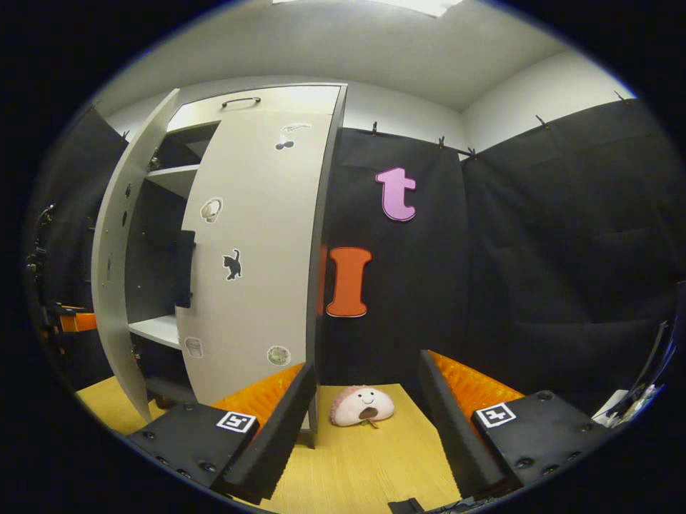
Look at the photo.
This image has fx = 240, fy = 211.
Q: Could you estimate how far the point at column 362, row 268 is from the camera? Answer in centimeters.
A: 95.8 cm
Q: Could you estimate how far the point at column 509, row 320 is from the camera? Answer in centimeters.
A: 71.7 cm
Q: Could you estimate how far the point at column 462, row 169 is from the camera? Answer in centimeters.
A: 111.3 cm
